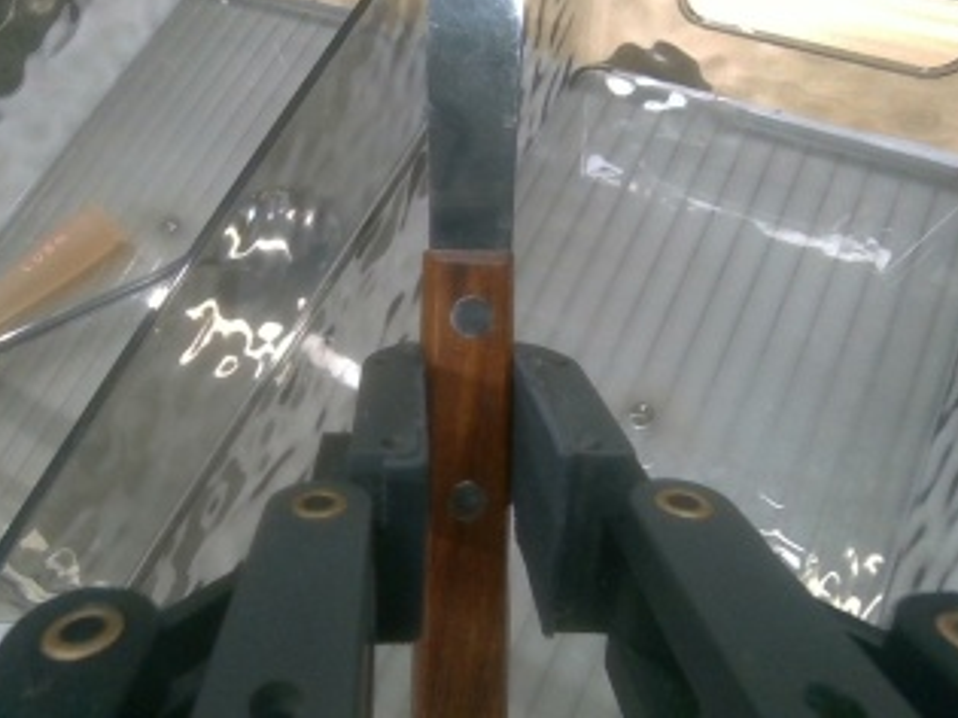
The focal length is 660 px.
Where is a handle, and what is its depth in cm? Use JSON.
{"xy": [83, 244], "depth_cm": 24.8}
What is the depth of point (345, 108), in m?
0.197
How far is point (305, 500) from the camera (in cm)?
6.7
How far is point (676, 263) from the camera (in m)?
0.223
